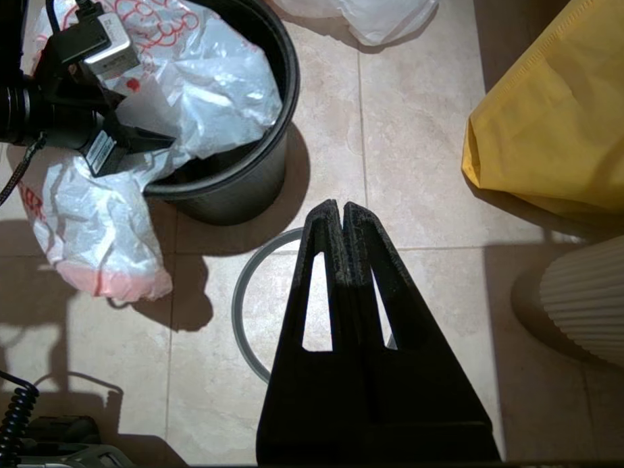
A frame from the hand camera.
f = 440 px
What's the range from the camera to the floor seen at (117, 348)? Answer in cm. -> Roughly 64.7 cm.
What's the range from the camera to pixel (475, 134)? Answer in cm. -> Roughly 67.7 cm.
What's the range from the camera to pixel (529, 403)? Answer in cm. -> Roughly 62.6 cm.
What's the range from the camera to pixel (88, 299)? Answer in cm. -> Roughly 66.4 cm.
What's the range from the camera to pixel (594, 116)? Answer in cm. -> Roughly 47.9 cm.
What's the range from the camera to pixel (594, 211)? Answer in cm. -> Roughly 60.2 cm.
